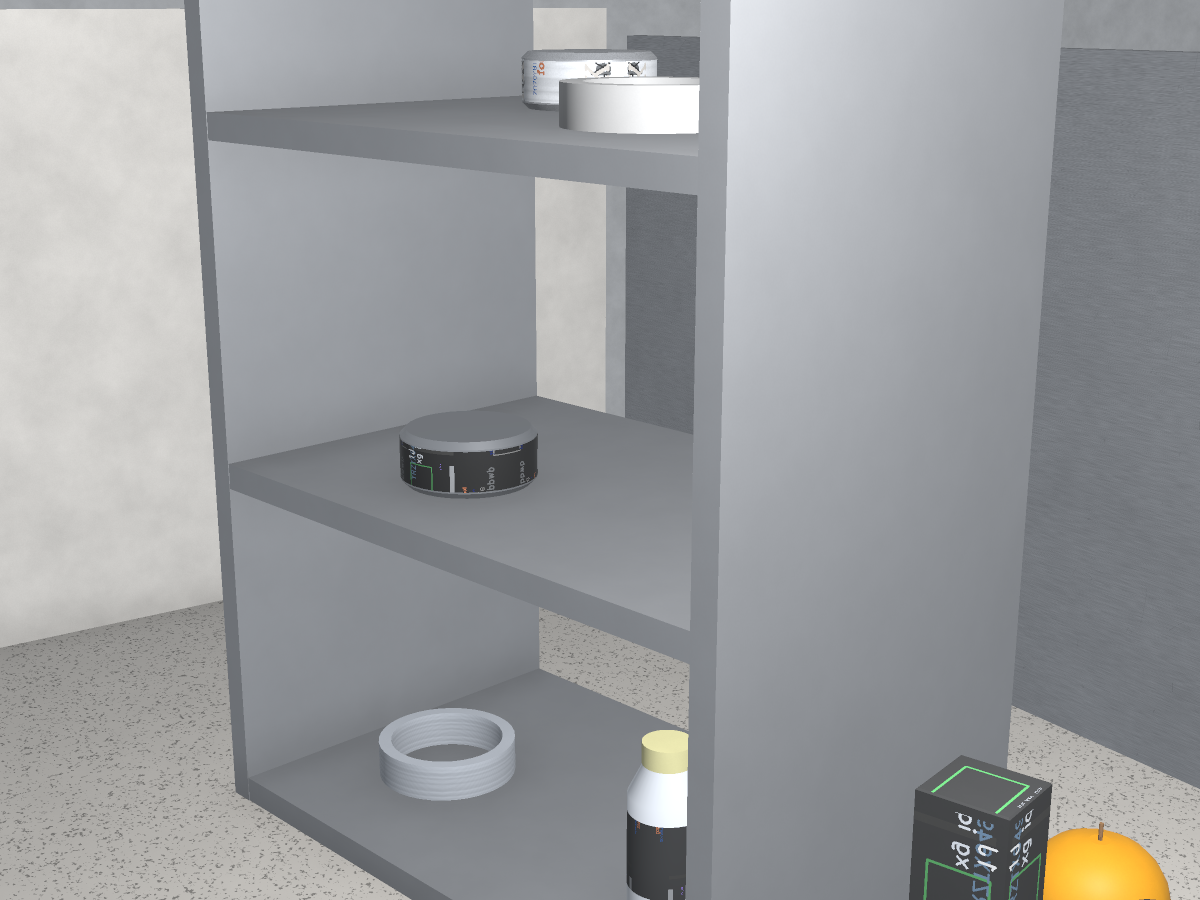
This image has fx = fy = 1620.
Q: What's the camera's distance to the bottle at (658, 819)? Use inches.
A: around 35.8 inches
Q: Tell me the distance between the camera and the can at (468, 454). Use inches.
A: around 37.7 inches
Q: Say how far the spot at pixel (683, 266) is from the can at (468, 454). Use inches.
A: around 26.9 inches
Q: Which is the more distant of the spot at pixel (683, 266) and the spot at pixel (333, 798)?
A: the spot at pixel (683, 266)
